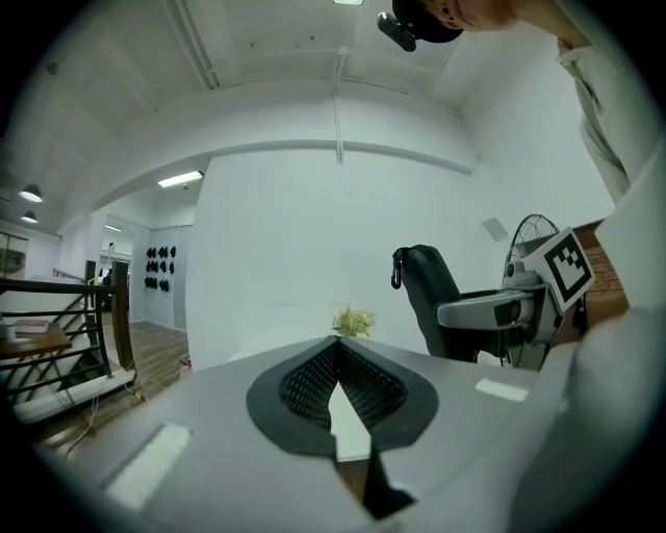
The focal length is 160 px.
Q: Estimate the distance between the camera and pixel (313, 153).
A: 94.6 centimeters.
Q: Which of pixel (233, 279) or pixel (387, 197) is the shorter distance from the camera?
A: Pixel (233, 279).
Q: Range to pixel (287, 332)?
A: 79.7 centimeters.
Q: Pixel (323, 302) is how far from the camera?
A: 83.2 centimeters.
Q: How far from the camera would you say pixel (374, 194) is?
A: 93.8 centimeters.
Q: Estimate the true distance between pixel (313, 153) and pixel (374, 194).
A: 50.6 centimeters.
